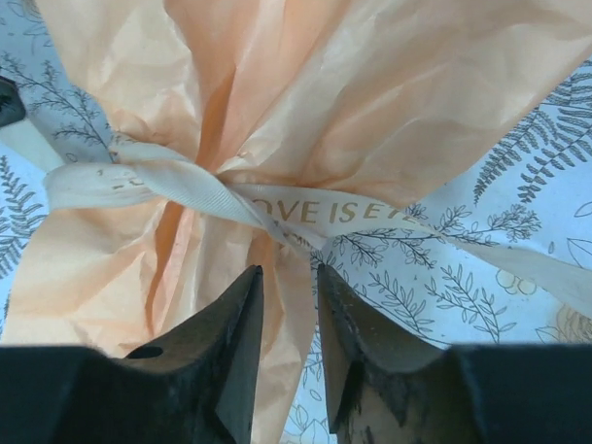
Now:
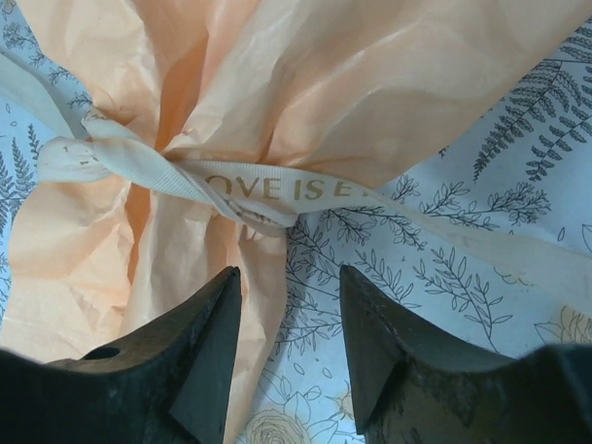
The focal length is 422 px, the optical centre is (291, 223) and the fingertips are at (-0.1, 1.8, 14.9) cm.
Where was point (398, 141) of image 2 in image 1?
[425, 166]
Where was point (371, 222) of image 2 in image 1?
[383, 244]
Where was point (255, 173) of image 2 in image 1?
[296, 196]
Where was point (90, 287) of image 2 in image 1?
[98, 323]
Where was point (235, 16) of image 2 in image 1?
[264, 52]
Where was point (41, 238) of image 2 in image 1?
[55, 269]
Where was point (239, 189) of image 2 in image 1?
[278, 212]
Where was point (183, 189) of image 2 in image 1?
[234, 211]
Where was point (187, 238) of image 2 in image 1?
[229, 261]
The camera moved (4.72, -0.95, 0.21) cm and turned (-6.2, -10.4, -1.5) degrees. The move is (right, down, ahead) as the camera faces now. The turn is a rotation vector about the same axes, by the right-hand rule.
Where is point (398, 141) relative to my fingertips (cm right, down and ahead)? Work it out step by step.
Match in image 1: (425, 166)
Lens distortion: small
With the camera's turn undone = (425, 166) rotated by (6.2, 10.4, 1.5) degrees = (522, 117)
Shift in x = 522 - 398 = 124 px
Pixels from centre = 522 - 291 = 231 px
Depth = (focal length * move right - pixels from centre * move ahead) / shift = (422 * 4.72 - 231 * 0.21) / 124 = (1991.84 - 48.51) / 124 = 1943.33 / 124 = 15.7 cm
Right of the camera = (x - centre x) * depth / focal length = (398 - 291) * 15.7 / 422 = 4.0 cm
Down from the camera = (y - centre y) * depth / focal length = (141 - 223) * 15.7 / 422 = -3.1 cm
Offset = (right, down, depth) - fingertips = (4.0, -3.1, 15.7) - (-0.1, 1.8, 14.9) = (4.1, -4.9, 0.8) cm
Between the fingers? no
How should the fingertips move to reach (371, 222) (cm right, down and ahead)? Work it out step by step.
Match in image 1: (383, 244)
Lens distortion: small
With the camera's turn undone = (383, 244) rotated by (6.2, 10.4, 1.5) degrees = (468, 202)
Shift in x = 468 - 371 = 97 px
Pixels from centre = 468 - 291 = 177 px
Depth = (focal length * move right - pixels from centre * move ahead) / shift = (422 * 4.72 - 177 * 0.21) / 97 = (1991.84 - 37.17) / 97 = 1954.67 / 97 = 20.2 cm
Right of the camera = (x - centre x) * depth / focal length = (371 - 291) * 20.2 / 422 = 3.8 cm
Down from the camera = (y - centre y) * depth / focal length = (222 - 223) * 20.2 / 422 = 0.0 cm
Offset = (right, down, depth) - fingertips = (3.8, 0.0, 20.2) - (-0.1, 1.8, 14.9) = (3.9, -1.8, 5.3) cm
Between the fingers? no
